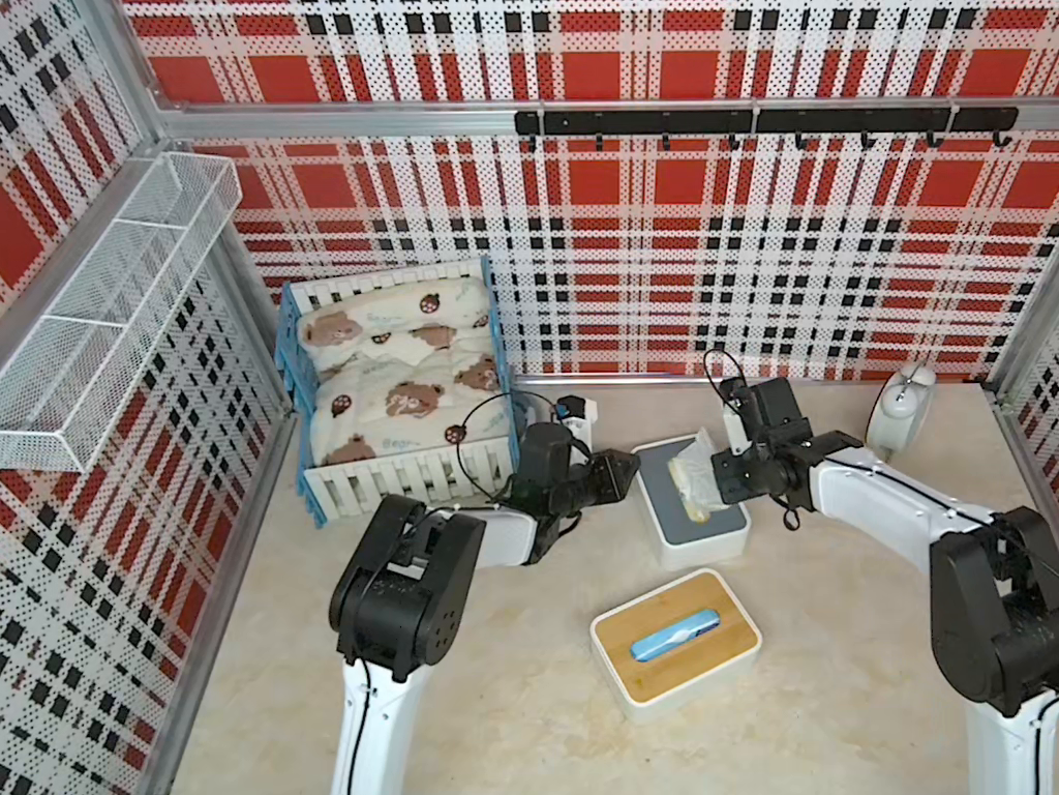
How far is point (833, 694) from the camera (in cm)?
91.2
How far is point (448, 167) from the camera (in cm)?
99.5
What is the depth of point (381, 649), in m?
0.618
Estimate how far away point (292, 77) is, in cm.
88.8
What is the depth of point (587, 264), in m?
1.138
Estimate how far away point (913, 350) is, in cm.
123.5
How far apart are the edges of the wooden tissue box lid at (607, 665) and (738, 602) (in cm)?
17.6
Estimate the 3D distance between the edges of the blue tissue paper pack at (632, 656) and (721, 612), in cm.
12.1
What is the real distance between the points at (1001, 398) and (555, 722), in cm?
89.4
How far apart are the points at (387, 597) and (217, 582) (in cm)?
58.7
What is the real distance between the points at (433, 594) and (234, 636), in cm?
50.2
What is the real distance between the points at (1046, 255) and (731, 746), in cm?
81.9
